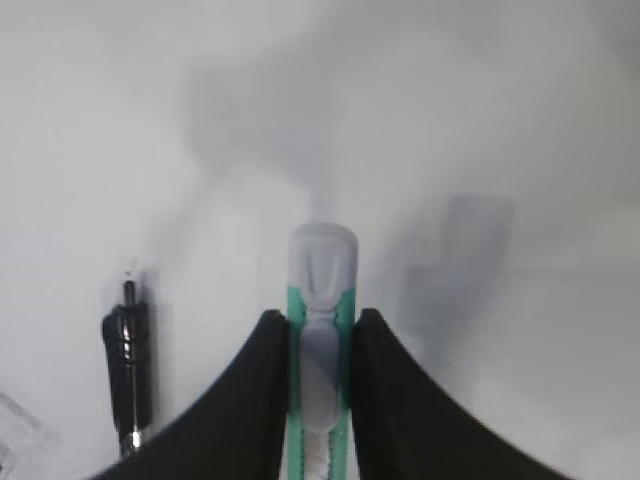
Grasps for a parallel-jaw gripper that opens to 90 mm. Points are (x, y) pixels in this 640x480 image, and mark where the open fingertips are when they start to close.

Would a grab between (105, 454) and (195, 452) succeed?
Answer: No

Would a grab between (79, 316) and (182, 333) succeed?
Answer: Yes

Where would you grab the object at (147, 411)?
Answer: [[89, 363], [185, 366]]

